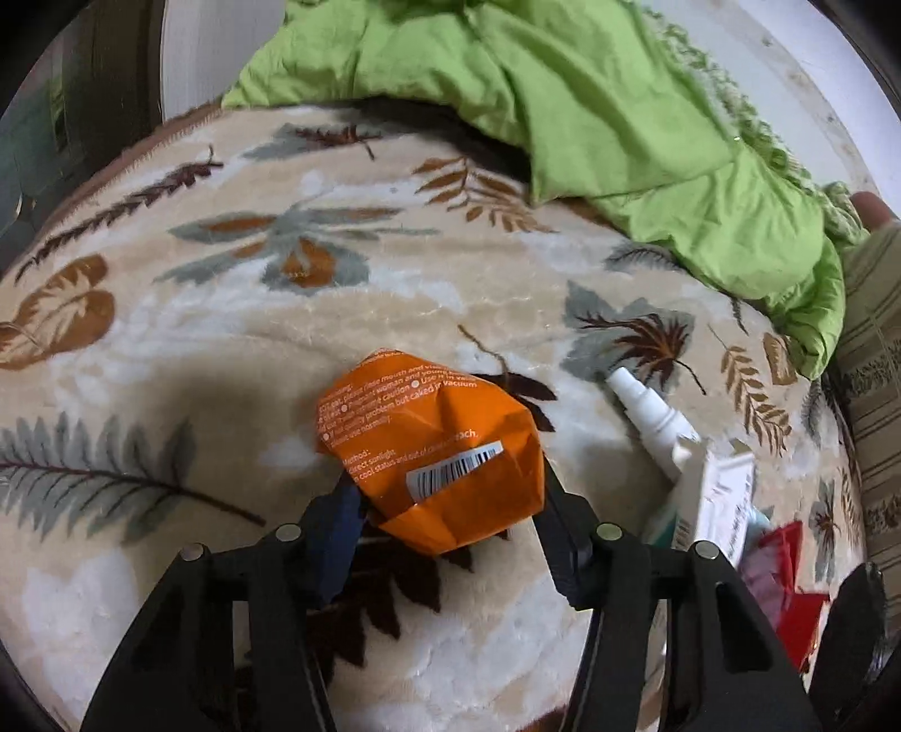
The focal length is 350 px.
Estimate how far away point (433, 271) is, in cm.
20.4
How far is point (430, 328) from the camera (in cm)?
17.8
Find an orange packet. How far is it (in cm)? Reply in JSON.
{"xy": [442, 451], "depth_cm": 8.7}
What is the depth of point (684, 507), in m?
0.109
